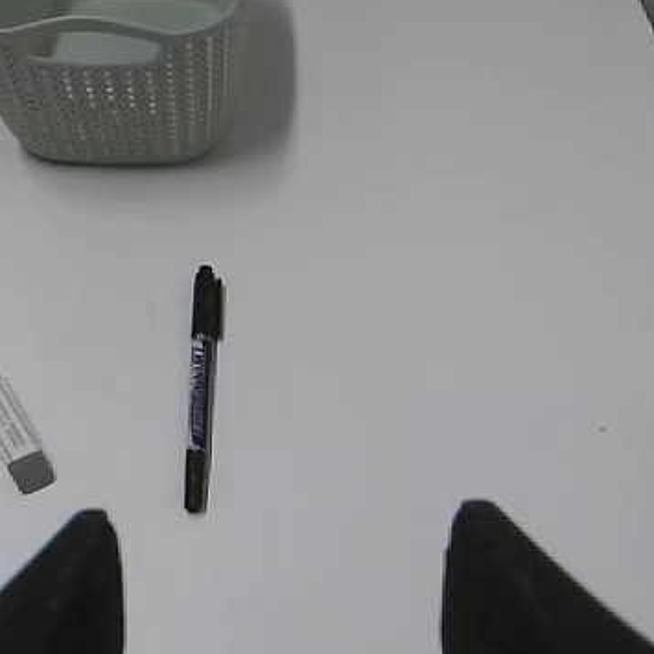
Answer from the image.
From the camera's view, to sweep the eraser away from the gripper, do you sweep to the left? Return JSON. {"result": "yes"}
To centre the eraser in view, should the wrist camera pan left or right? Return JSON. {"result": "left"}
